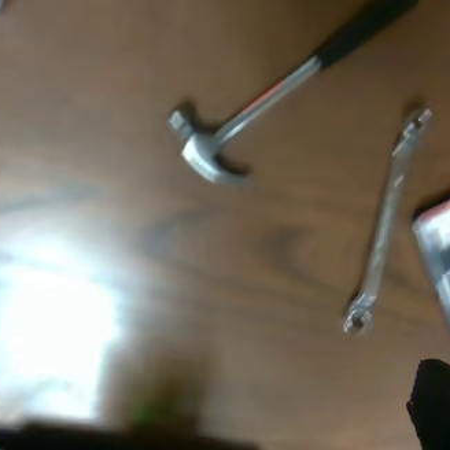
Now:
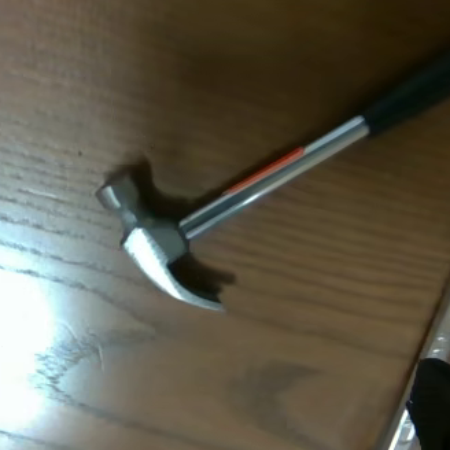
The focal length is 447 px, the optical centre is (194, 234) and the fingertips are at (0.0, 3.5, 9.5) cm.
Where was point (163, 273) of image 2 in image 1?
[208, 165]
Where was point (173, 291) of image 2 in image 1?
[215, 178]
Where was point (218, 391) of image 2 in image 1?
[251, 246]
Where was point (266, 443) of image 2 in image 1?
[286, 283]
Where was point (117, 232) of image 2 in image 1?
[176, 146]
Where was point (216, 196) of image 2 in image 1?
[235, 116]
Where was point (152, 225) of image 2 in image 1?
[198, 137]
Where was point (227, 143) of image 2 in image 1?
[238, 84]
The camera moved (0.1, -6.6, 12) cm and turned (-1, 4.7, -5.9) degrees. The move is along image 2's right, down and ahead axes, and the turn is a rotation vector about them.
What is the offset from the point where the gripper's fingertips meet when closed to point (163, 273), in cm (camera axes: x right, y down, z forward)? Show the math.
Match in image 1: (208, 165)
Lens distortion: small
Without the rotation = (208, 165) rotated by (1, -4.7, 5.9) degrees = (179, 157)
Shift in y = 157 − 273 = -116 px
Pixels from centre = 157 − 234 = -77 px
Depth = (focal length × move down − pixels from centre × move ahead) / shift = (447 × (-6.6) − (-77) × 12) / (-116) = (-2950.2 − (-924)) / (-116) = -2026.2 / (-116) = 17.5 cm
Right of the camera = (x − centre x) × depth / focal length = (163 − 194) × 17.5 / 447 = -1.2 cm
Down from the camera = (y − centre y) × depth / focal length = (273 − 234) × 17.5 / 447 = 1.5 cm
Offset = (right, down, depth) − fingertips = (-1.2, 1.5, 17.5) − (0.0, 3.5, 9.5) = (-1.2, -2.0, 8.0) cm
Would the fingertips close on that exact spot? no
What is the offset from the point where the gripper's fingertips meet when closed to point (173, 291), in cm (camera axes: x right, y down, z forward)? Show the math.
Match in image 1: (215, 178)
Lens distortion: small
Without the rotation = (215, 178) rotated by (1, -4.7, 5.9) degrees = (184, 171)
Shift in y = 171 − 291 = -120 px
Pixels from centre = 171 − 234 = -63 px
Depth = (focal length × move down − pixels from centre × move ahead) / shift = (447 × (-6.6) − (-63) × 12) / (-120) = (-2950.2 − (-756)) / (-120) = -2194.2 / (-120) = 18.3 cm
Right of the camera = (x − centre x) × depth / focal length = (173 − 194) × 18.3 / 447 = -0.9 cm
Down from the camera = (y − centre y) × depth / focal length = (291 − 234) × 18.3 / 447 = 2.3 cm
Offset = (right, down, depth) − fingertips = (-0.9, 2.3, 18.3) − (0.0, 3.5, 9.5) = (-0.9, -1.2, 8.8) cm
Would the fingertips close on that exact spot? no
